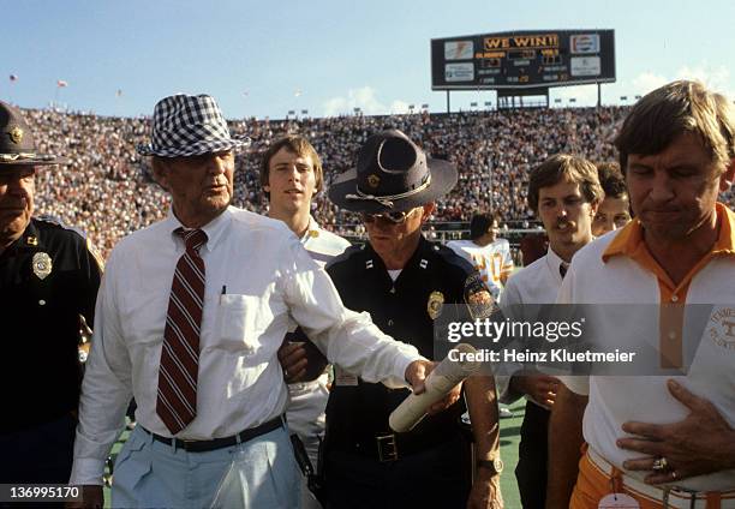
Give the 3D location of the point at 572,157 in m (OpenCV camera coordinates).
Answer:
(1.06, -0.50, 3.73)

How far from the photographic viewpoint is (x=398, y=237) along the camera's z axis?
304 centimetres

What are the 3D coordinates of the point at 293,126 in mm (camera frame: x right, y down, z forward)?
(-5344, -9254, 52000)

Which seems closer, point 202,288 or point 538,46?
point 202,288

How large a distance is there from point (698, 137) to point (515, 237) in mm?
24953

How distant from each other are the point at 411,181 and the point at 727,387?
1495mm

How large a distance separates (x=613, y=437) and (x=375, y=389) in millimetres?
1010

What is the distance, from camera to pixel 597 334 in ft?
7.65

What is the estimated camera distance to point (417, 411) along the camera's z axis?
2.37 meters

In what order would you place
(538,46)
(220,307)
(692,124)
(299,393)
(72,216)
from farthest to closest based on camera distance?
(538,46)
(72,216)
(299,393)
(220,307)
(692,124)

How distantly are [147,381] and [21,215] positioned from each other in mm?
1015

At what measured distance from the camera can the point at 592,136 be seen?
46.1 metres

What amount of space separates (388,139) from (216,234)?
2.96ft

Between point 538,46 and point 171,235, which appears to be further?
point 538,46

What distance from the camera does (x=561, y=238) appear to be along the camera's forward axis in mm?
3572

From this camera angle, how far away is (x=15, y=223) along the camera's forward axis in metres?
3.06

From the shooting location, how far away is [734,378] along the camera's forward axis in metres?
2.01

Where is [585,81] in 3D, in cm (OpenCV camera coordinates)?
(1392, -1108, 4591)

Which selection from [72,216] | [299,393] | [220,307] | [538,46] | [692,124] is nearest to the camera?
[692,124]

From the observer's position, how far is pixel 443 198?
140 ft

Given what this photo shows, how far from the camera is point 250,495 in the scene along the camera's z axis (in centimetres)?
255

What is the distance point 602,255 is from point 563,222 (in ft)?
4.14

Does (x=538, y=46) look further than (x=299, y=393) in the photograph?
Yes
